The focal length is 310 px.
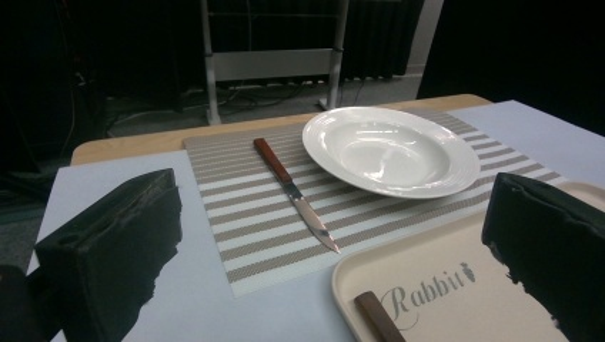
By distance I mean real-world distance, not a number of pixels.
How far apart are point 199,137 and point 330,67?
63.66 inches

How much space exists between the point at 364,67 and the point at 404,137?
2278 millimetres

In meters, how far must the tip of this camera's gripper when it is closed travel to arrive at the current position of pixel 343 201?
0.23

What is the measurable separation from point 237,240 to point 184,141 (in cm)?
20.5

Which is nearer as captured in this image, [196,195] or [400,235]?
[400,235]

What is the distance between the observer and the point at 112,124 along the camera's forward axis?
1712 millimetres

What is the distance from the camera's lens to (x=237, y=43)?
1.83 meters

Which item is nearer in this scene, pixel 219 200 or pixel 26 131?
pixel 219 200

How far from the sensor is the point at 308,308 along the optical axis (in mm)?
234

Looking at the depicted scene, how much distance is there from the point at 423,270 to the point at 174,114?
1872 millimetres

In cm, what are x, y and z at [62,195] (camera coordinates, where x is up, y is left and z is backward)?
(-2.5, 24.7, -31.6)

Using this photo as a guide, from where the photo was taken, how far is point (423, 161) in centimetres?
40.4

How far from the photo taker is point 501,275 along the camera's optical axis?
10.57 inches

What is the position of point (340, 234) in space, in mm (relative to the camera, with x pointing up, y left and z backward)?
(-61, -36, -299)

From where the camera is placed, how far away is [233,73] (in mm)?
1740

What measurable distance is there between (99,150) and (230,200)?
229mm

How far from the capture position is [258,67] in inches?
69.73

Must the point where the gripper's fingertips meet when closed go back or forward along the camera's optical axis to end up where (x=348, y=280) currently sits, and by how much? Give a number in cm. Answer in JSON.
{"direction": "forward", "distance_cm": 13.9}

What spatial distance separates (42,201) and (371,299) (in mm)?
1395

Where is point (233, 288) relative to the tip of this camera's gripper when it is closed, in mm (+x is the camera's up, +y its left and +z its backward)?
(-85, 64, -129)

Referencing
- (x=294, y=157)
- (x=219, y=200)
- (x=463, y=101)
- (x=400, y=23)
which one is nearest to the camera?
(x=219, y=200)

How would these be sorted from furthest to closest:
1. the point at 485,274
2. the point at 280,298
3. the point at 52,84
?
1. the point at 52,84
2. the point at 485,274
3. the point at 280,298

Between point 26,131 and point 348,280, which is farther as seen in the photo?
point 26,131

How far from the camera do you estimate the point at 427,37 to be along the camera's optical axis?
2695mm

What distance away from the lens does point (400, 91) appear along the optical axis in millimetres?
2479

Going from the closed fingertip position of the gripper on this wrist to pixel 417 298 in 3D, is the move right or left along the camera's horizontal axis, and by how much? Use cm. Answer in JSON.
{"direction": "right", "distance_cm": 8.1}

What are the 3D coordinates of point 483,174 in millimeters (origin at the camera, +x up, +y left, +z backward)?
(-4, -237, -405)
